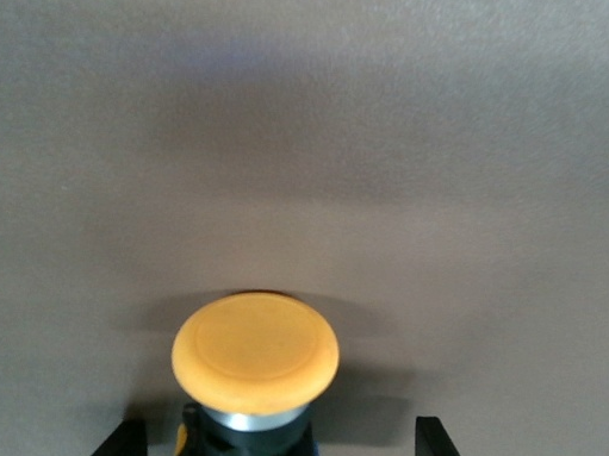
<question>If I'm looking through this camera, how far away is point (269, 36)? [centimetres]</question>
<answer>9.9 cm</answer>
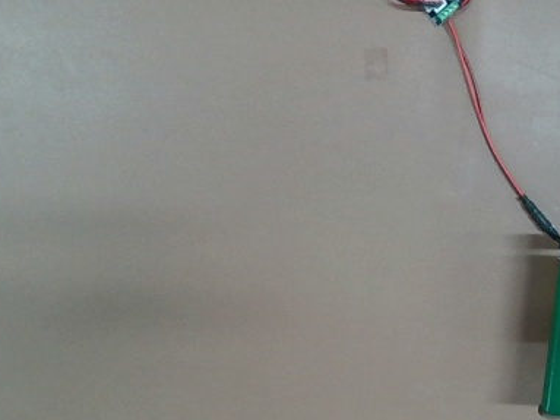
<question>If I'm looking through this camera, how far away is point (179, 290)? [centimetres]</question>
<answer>60.2 cm</answer>
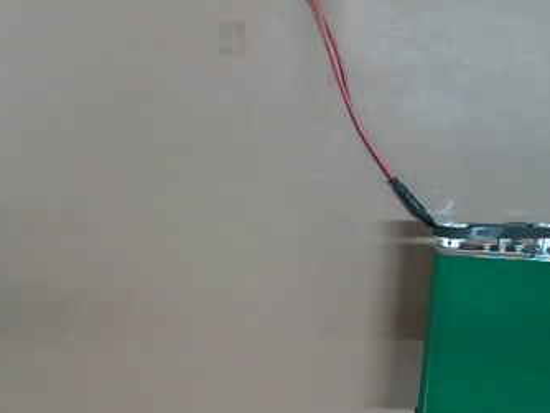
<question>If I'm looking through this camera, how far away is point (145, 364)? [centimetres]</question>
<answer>61.1 cm</answer>
